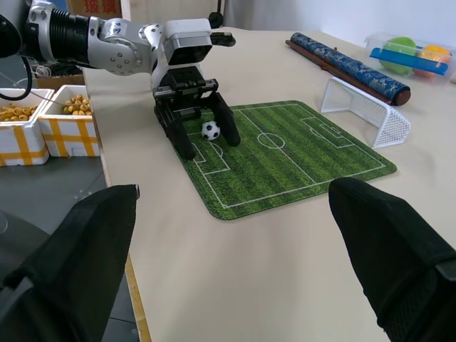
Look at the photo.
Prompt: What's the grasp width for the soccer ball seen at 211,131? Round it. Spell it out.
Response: Two centimetres.

